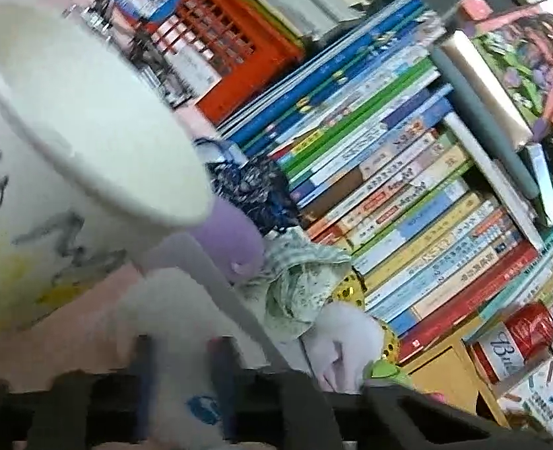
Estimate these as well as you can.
the surface at x=123, y=80-to-surface at x=409, y=203 depth gap ... 18.0 inches.
nearest pick (the surface at x=33, y=207, the surface at x=215, y=277) ... The surface at x=33, y=207.
3D distance between the surface at x=215, y=277 and the surface at x=532, y=17 ... 23.9 inches.
camera-to-surface at x=483, y=80 distance ... 21.8 inches.
depth of the surface at x=516, y=317 ... 22.4 inches.
